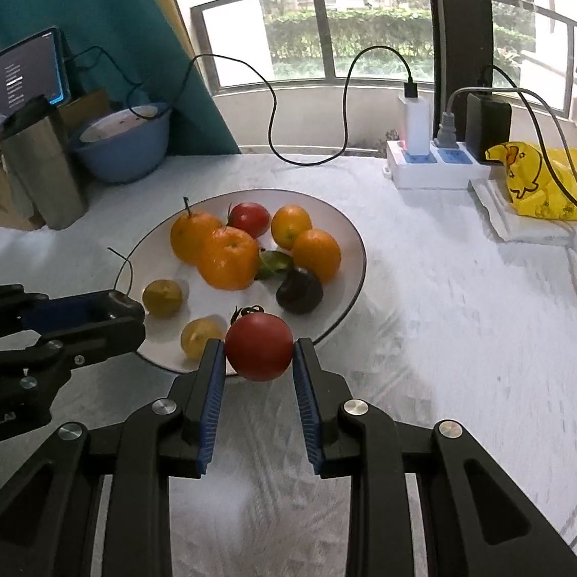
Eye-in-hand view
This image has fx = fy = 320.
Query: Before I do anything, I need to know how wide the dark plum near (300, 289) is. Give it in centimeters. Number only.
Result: 2.6
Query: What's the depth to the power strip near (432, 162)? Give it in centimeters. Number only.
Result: 26.8
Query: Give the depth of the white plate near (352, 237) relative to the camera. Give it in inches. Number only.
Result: 8.2
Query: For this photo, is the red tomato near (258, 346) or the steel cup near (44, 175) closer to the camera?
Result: red tomato
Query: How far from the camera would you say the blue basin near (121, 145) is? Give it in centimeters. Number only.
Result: 35.0
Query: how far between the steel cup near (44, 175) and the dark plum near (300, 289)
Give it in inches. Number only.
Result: 13.0
